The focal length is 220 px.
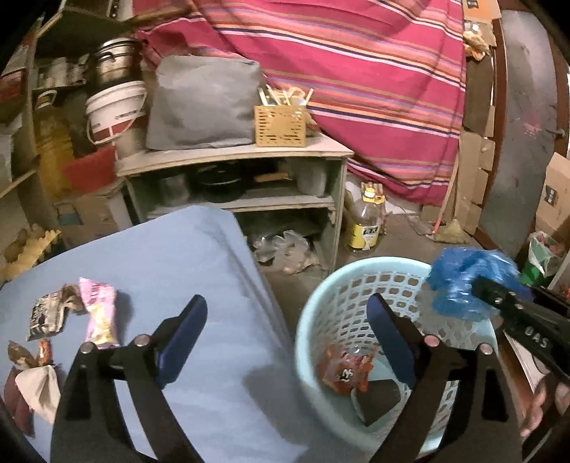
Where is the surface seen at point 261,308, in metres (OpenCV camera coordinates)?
(-0.029, 0.088, 0.248)

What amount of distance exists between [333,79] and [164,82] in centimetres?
69.0

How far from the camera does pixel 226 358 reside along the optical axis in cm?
18.5

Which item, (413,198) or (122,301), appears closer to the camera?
(122,301)

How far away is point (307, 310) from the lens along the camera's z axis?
0.211 m

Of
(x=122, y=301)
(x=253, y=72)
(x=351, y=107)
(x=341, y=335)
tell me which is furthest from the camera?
(x=351, y=107)

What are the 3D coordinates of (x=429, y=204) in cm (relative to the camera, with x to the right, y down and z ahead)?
(100.6, -20.5, 129.3)

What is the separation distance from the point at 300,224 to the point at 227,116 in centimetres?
56.9

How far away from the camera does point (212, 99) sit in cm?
57.4

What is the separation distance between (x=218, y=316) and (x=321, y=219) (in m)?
0.764

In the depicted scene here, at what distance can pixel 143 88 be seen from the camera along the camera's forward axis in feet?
2.081

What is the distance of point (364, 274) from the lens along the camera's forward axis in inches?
10.92

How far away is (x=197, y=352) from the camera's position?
189mm

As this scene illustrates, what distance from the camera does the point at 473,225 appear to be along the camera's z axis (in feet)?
3.749

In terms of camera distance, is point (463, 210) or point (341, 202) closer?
point (341, 202)

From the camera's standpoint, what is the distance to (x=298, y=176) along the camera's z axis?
79.4cm

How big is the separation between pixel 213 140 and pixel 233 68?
257 millimetres
